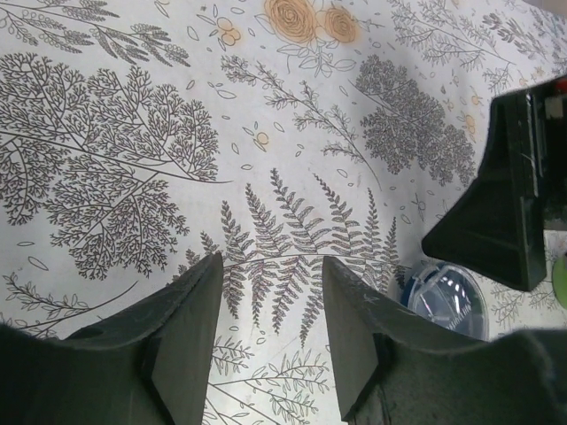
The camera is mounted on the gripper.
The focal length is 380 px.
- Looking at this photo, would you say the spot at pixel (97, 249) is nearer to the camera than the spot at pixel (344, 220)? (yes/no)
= yes
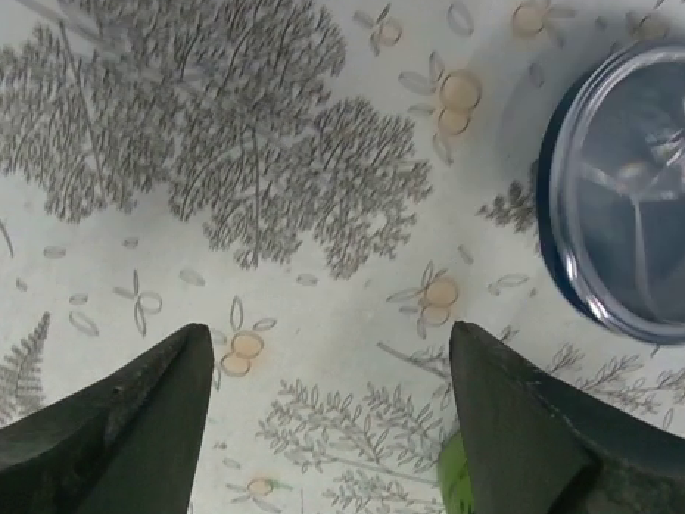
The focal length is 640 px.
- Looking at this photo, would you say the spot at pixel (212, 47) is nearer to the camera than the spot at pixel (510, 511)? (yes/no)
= no
